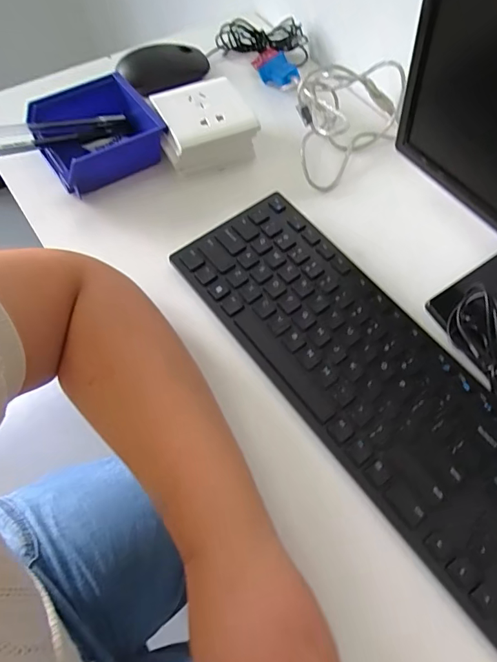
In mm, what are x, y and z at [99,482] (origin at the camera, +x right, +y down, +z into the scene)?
(-169, 172, 511)

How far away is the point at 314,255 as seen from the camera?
1.316ft

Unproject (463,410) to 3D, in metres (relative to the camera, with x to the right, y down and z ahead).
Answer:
(0.160, 0.059, 0.336)

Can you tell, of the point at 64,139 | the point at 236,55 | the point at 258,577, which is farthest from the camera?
the point at 236,55

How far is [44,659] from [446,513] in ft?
0.919

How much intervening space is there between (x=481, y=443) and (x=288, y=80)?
42.4 centimetres

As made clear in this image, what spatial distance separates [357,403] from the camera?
339 mm

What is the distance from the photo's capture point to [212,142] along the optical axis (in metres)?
0.444

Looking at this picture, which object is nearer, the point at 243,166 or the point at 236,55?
the point at 243,166

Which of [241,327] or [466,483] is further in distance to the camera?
[241,327]

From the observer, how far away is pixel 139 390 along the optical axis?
288 millimetres

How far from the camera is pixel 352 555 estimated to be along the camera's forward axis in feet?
0.975

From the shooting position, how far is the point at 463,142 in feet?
1.714

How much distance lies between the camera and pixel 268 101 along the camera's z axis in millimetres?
558

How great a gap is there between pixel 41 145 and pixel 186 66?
0.223 metres

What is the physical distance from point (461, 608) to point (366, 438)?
11.6 centimetres

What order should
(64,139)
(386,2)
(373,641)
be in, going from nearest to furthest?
(373,641) < (64,139) < (386,2)

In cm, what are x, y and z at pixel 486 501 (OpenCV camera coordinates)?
(16.2, 11.6, 30.6)

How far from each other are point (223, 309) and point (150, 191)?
181mm

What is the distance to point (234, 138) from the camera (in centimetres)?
44.6

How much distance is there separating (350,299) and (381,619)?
22.9cm

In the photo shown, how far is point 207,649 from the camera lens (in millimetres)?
234

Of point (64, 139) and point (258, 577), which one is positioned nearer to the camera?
point (258, 577)
